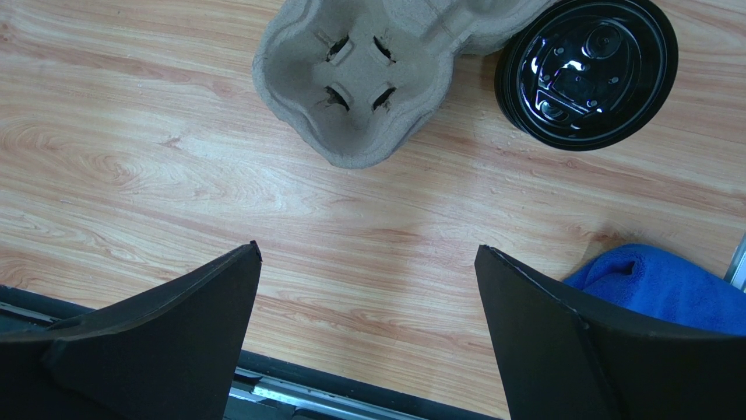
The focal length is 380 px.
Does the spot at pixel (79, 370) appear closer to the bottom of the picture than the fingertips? yes
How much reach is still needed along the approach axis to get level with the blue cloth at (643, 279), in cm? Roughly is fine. 5 cm
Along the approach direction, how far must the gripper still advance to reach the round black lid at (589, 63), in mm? 135 mm
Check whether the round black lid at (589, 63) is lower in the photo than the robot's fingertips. no
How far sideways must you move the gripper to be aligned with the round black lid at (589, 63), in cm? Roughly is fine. 14 cm right
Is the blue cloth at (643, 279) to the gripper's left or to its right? right
